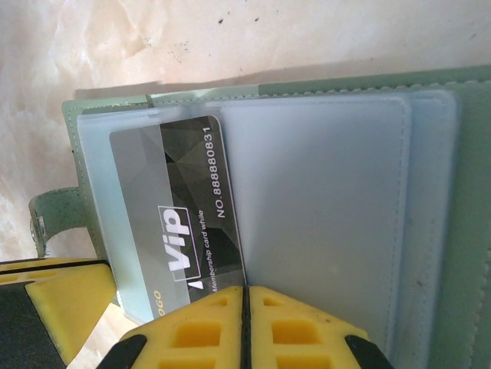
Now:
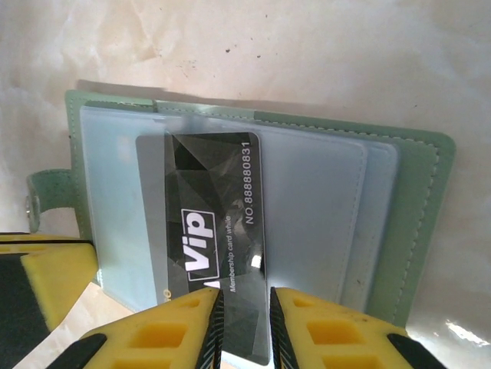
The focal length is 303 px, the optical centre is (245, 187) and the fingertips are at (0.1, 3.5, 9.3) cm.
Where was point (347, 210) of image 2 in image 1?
[390, 189]
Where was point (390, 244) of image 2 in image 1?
[459, 228]
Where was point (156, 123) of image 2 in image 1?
[151, 119]
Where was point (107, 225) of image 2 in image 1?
[117, 242]
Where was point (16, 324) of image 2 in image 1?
[27, 360]
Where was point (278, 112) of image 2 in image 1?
[288, 81]
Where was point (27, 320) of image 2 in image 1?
[39, 355]
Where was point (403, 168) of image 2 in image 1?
[467, 122]
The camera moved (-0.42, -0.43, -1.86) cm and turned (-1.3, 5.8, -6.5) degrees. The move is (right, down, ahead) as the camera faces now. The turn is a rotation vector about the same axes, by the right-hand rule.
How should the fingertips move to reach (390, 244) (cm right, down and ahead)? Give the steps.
Match in image 1: (459, 228)
Lens distortion: small
Corrected for the turn = (459, 228) rotated by (1.3, -5.8, 6.5) degrees = (410, 239)
Parallax in x = 410 - 390 = 20 px
Pixels from centre = 410 - 245 = 165 px
Depth = (focal length * move right - pixels from centre * move ahead) / parallax = (303 * (-0.42) - 165 * (-1.86)) / 20 = (-127.26 - (-306.9)) / 20 = 179.64 / 20 = 9.0 cm
Right of the camera = (x - centre x) * depth / focal length = (390 - 245) * 9.0 / 303 = 4.3 cm
Down from the camera = (y - centre y) * depth / focal length = (244 - 187) * 9.0 / 303 = 1.7 cm
From the fingertips = (right, down, depth) - fingertips = (4.3, 1.7, 9.0) - (0.1, 3.5, 9.3) = (4.2, -1.8, -0.3) cm
Between the fingers? maybe
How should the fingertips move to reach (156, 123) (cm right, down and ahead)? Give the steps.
Match in image 1: (151, 119)
Lens distortion: small
Corrected for the turn = (151, 119) rotated by (1.3, -5.8, 6.5) degrees = (125, 97)
Parallax in x = 125 - 156 = -31 px
Pixels from centre = 125 - 245 = -120 px
Depth = (focal length * move right - pixels from centre * move ahead) / parallax = (303 * (-0.42) - (-120) * (-1.86)) / (-31) = (-127.26 - 223.2) / (-31) = -350.46 / (-31) = 11.3 cm
Right of the camera = (x - centre x) * depth / focal length = (156 - 245) * 11.3 / 303 = -3.3 cm
Down from the camera = (y - centre y) * depth / focal length = (123 - 187) * 11.3 / 303 = -2.4 cm
From the fingertips = (right, down, depth) - fingertips = (-3.3, -2.4, 11.3) - (0.1, 3.5, 9.3) = (-3.4, -5.9, 2.0) cm
Between the fingers? no
